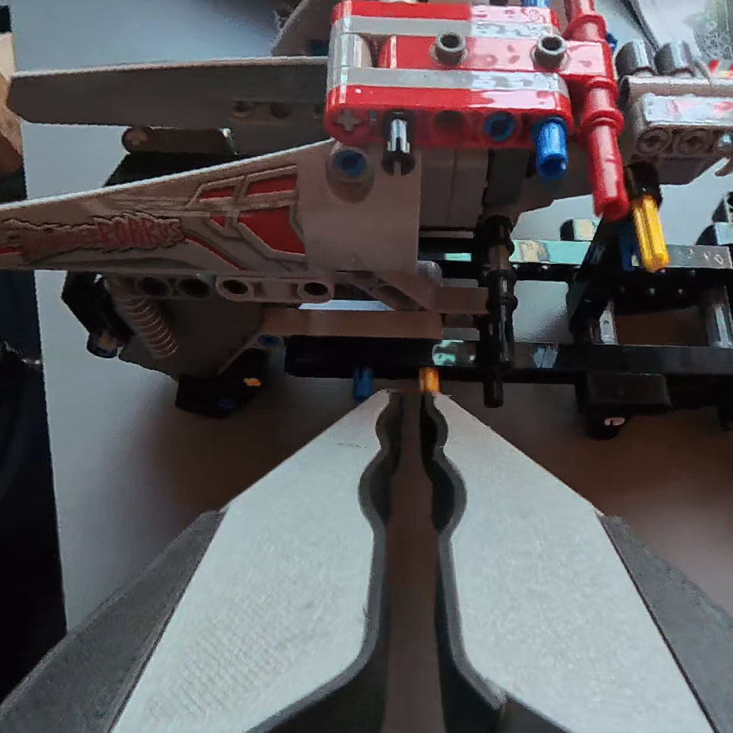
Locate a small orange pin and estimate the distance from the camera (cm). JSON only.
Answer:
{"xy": [427, 379], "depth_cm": 14.3}

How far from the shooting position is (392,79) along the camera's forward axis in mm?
103

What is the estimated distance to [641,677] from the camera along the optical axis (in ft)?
0.211

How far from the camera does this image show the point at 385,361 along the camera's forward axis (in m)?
0.147

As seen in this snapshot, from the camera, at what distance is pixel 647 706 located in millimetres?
61

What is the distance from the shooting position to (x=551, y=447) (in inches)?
6.55

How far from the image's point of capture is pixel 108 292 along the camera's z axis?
0.139 meters

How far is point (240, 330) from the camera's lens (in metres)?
0.149

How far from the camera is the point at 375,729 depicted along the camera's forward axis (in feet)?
0.233
